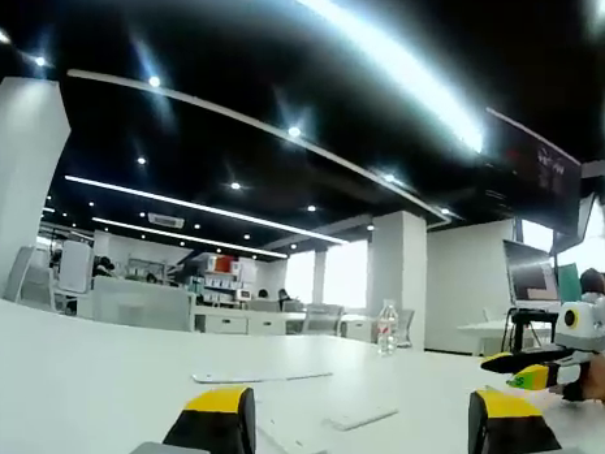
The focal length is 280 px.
From where the picture was taken, the surface at (335, 73) is about 2.21m away.
From where the picture was taken, the surface at (329, 280) is about 6.06m away.
From where the picture was taken, the surface at (295, 207) is about 5.11m away.
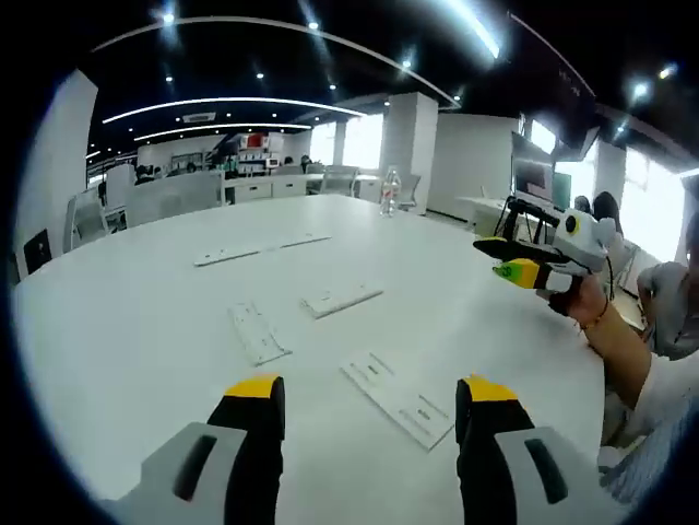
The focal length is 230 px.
From where the picture was taken, the surface at (426, 420) is about 0.15m away.
From where the picture was taken, the surface at (384, 235) is about 0.57m away.
From where the picture was taken, the surface at (481, 114) is about 3.65m away.
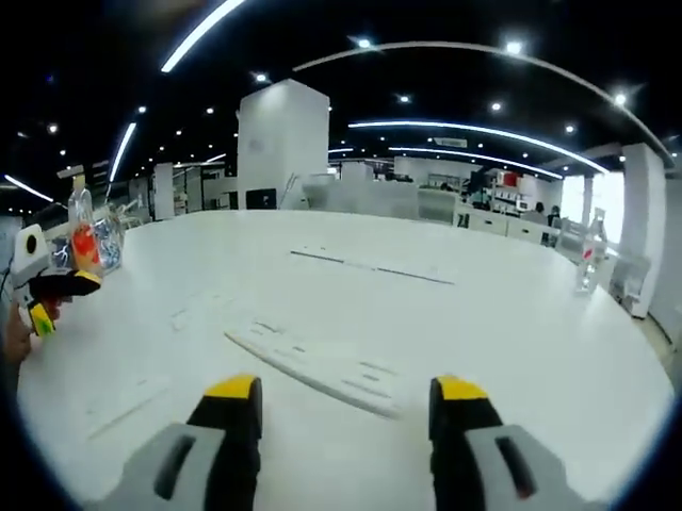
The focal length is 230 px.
From where the picture was taken, the surface at (532, 216) is about 2.60m away.
From where the picture was taken, the surface at (460, 217) is about 1.90m away.
From where the picture was taken, the surface at (297, 186) is about 2.73m away.
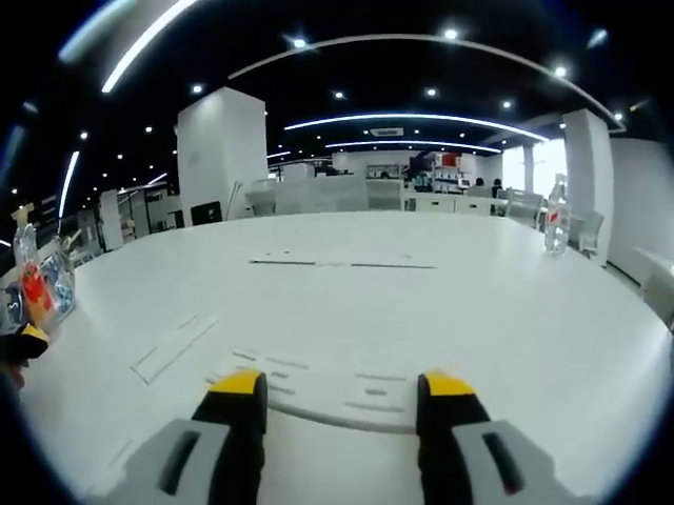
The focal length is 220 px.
From where the picture was taken, the surface at (341, 263) is about 0.33m away.
From where the picture was taken, the surface at (394, 270) is about 0.29m away.
From where the picture was taken, the surface at (358, 148) is about 5.55m away.
